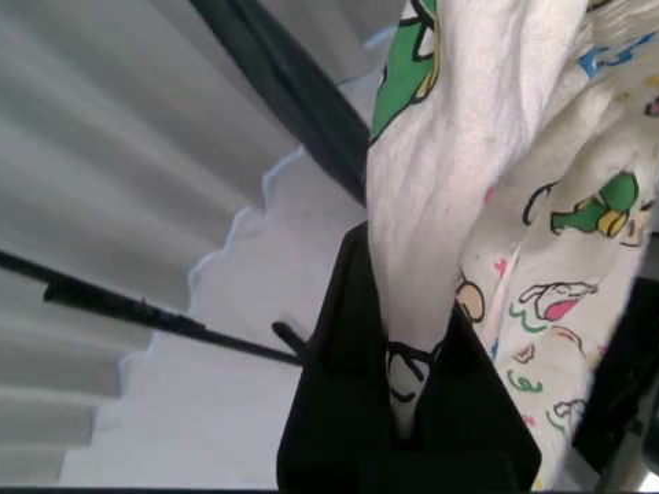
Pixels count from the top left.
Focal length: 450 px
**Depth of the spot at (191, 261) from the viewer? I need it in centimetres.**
148.3 cm

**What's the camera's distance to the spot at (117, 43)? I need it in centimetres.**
99.6 cm

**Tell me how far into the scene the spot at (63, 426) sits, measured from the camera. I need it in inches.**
53.9 in

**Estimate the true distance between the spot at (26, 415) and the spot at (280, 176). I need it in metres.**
1.025 m

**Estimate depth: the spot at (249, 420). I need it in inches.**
47.2 in

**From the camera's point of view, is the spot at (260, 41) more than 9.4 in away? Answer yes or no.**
yes

